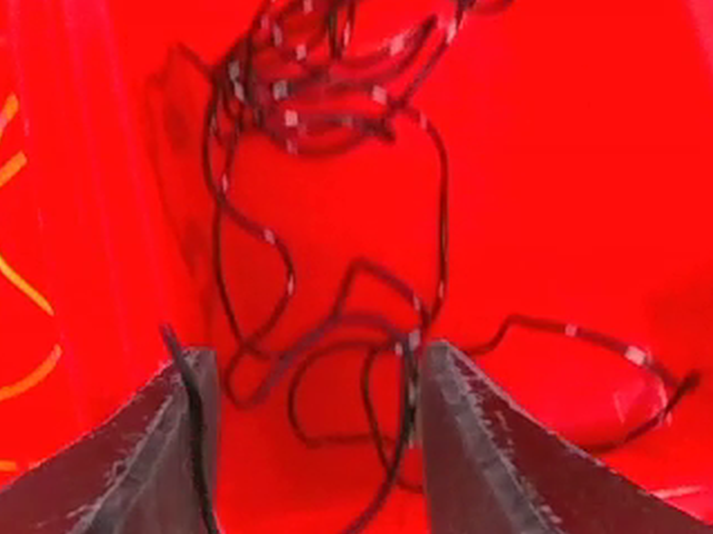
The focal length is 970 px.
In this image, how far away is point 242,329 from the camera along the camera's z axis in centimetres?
24.1

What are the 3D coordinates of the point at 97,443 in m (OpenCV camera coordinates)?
(-0.027, 0.019, 0.101)

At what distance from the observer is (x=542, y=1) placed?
0.246 metres

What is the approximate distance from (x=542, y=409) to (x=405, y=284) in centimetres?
4.5

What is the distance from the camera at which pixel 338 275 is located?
24.3 cm

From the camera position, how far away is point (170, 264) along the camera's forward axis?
0.179 meters

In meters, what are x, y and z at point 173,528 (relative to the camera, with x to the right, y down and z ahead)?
(-0.020, 0.028, 0.104)

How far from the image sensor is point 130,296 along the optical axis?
0.172 m

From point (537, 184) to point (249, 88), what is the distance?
7.7cm

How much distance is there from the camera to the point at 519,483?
91mm

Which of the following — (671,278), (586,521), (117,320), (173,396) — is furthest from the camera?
(671,278)

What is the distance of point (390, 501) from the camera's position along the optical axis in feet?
0.765

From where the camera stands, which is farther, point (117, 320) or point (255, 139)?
point (255, 139)

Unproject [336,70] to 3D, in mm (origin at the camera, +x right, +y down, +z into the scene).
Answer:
(-5, -50, 243)

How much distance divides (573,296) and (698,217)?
0.153ft

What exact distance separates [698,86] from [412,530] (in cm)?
11.8

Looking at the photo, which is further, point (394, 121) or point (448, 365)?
point (394, 121)

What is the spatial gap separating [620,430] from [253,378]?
9.0 cm

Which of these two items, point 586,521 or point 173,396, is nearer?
point 586,521

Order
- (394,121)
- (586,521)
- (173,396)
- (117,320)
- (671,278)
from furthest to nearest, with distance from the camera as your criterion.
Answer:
(394,121)
(671,278)
(117,320)
(173,396)
(586,521)

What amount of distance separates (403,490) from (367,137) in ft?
0.289

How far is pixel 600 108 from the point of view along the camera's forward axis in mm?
240

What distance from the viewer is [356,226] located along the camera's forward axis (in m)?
0.245
